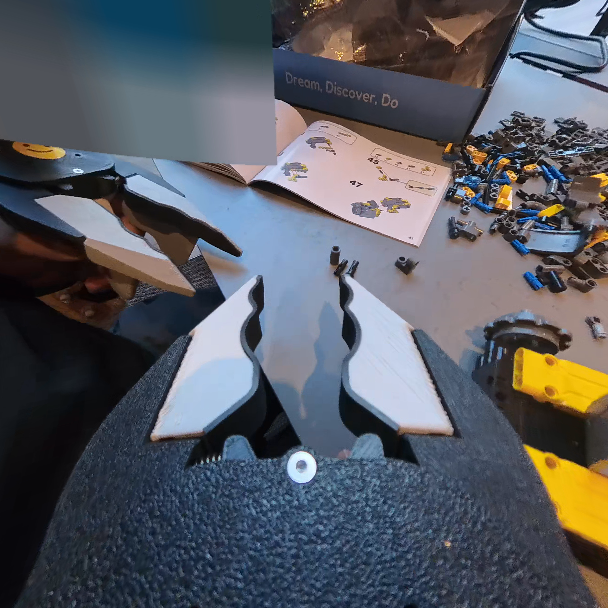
How far into the scene is point (385, 528), counting from the camera in mm? Leave out the unit.
Answer:
44
Estimate, in the real 3D scene, the distance from point (493, 414) to point (517, 13). I need it in mm. Leave out the unit.
Answer:
434
What depth does the camera see point (418, 135) at in mm? Leave out the unit.
Answer:
307
the depth at point (134, 407) in mm? Leave out the unit.
Answer:
67
How far is it from point (95, 260) over to point (418, 135) in mm? Leave out the unit.
Answer:
352
Find the depth of point (95, 260). I need it in mm. Leave out the unit.
Answer:
151
From this vantage point, how far off is point (493, 414) in mm? Leave out the unit.
Answer:
66
Find the distance between point (385, 528) and point (294, 355). I need it in mm. Leave out the unit.
Answer:
133
